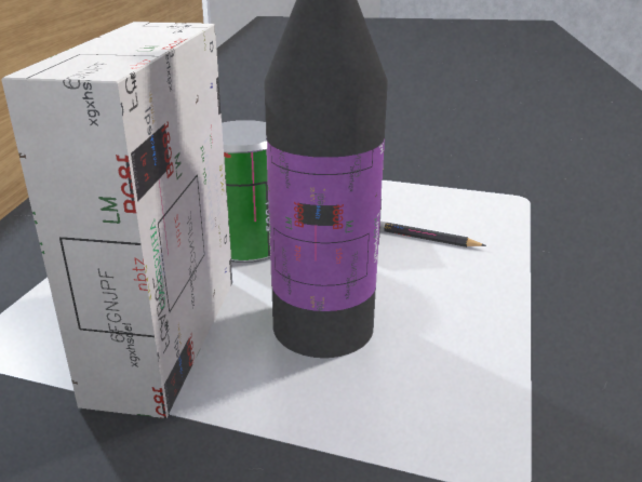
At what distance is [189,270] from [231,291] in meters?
0.107

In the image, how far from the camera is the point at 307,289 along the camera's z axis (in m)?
0.414

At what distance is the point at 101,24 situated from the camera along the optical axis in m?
1.154

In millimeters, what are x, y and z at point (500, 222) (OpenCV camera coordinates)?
(179, -19, 627)

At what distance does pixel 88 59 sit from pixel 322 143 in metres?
0.136

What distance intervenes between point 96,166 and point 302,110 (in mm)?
118

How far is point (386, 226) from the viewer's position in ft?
1.971

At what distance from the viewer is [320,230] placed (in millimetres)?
391

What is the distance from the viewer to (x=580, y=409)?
400 millimetres

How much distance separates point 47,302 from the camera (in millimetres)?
496

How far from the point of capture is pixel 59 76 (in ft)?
0.965

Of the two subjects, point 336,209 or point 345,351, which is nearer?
point 336,209

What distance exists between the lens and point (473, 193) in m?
0.686

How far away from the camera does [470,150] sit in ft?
2.641

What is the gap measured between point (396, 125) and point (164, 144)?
588mm

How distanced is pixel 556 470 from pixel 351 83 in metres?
0.246

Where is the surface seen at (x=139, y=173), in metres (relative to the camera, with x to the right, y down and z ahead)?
(-0.093, -0.035, 0.318)

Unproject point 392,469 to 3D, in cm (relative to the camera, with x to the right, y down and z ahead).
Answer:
(4.0, 12.9, 35.6)

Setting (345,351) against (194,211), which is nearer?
(194,211)

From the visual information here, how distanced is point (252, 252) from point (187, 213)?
0.153m
